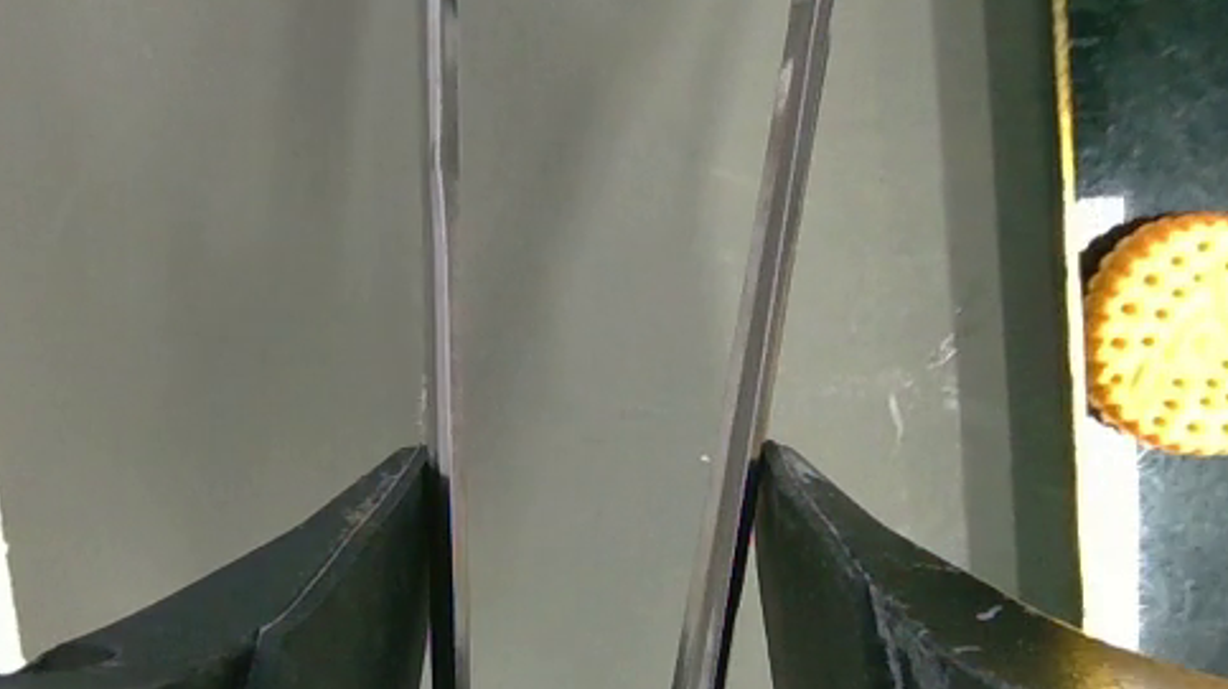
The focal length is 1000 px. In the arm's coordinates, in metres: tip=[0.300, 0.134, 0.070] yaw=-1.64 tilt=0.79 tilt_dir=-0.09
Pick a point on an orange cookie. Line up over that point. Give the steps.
Orange cookie: at (1203, 306)
Going straight down, the gripper lands at: (594, 414)
Error right in the picture: about 0.119 m
Error up in the picture: about 0.022 m
Picture right, in the arm's axes = (cos(yaw), sin(yaw)) = (cos(-1.64), sin(-1.64)) = (-0.069, -0.998)
Picture up, in the arm's axes = (-sin(yaw), cos(yaw)) = (0.998, -0.069)
Move = error right * picture right + error up * picture up = 0.119 * (-0.069, -0.998) + 0.022 * (0.998, -0.069) = (0.014, -0.120) m
New position = tip + move = (0.300, 0.134) + (0.014, -0.120) = (0.314, 0.014) m
Length of the move = sqrt(0.014^2 + (-0.120)^2) = 0.121 m
Lined up before the move (within 0.02 m)? 0.121 >= 0.02, so no
